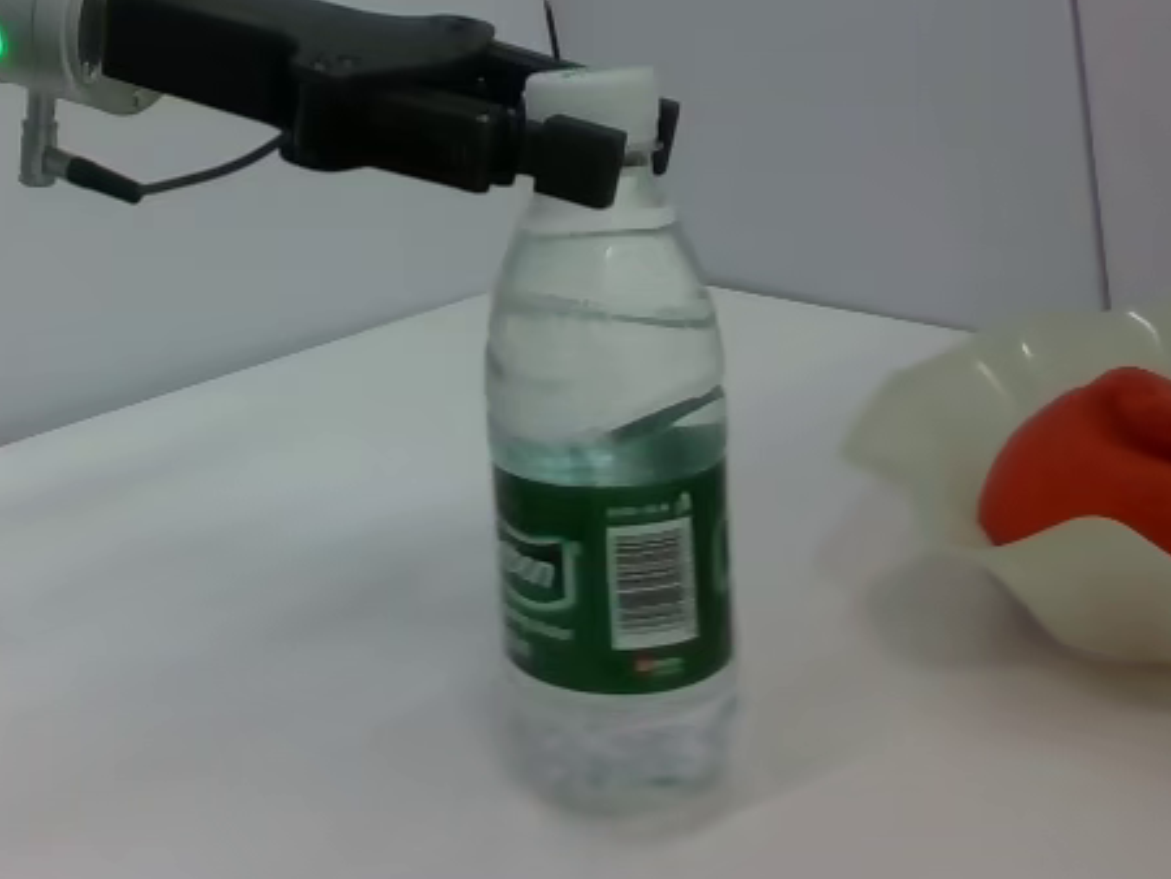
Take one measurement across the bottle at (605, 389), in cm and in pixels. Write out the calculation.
Physical size ≈ 19.2 cm
Endpoints: (590, 71), (626, 811)
Size in the image = √((626 - 590)² + (811 - 71)²) = 741 px
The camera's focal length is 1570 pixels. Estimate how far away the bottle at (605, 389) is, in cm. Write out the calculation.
Depth = focal length · physical size / size in the image = 1570 · 19.2 / 741 = 40.7 cm
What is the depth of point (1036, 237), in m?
0.681
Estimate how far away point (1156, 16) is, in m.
0.600
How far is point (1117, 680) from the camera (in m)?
0.424
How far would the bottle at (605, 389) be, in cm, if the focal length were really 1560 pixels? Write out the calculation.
Depth = focal length · physical size / size in the image = 1560 · 19.2 / 741 = 40.4 cm
